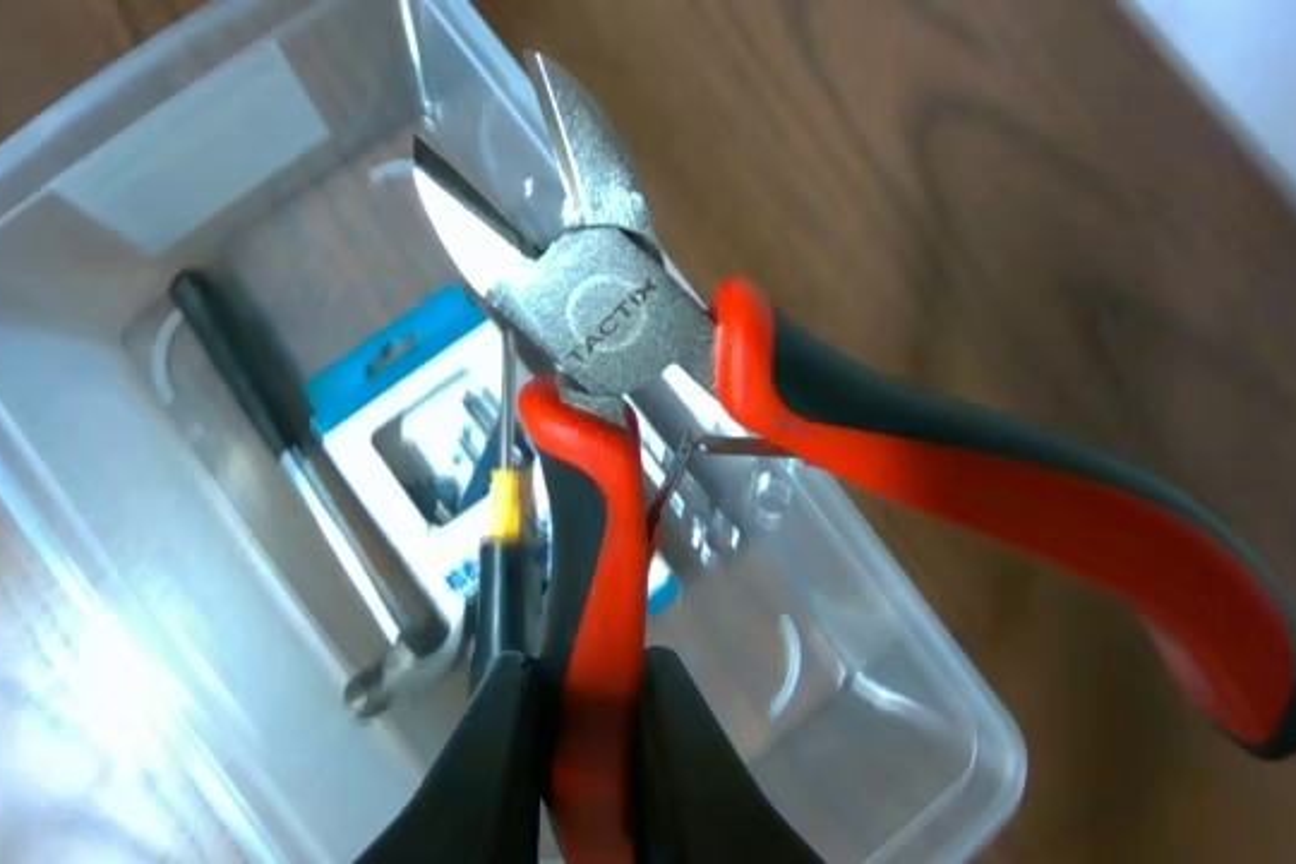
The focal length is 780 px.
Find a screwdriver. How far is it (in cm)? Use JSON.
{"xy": [500, 555], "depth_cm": 27.3}
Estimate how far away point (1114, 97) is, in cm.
33.8
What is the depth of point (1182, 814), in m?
0.318
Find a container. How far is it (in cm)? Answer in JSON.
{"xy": [212, 164], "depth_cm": 25.8}
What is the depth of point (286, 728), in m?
0.253
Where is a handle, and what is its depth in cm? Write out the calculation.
Position in the image: (596, 596)
Edges: (549, 621), (645, 614)
Span in the image = √((645 − 549)² + (621 − 614)²) = 96 px
True span ≈ 1.1 cm
Distance from the camera = focal length × true span / span in the image = 780 × 1.1 / 96 = 8.9 cm
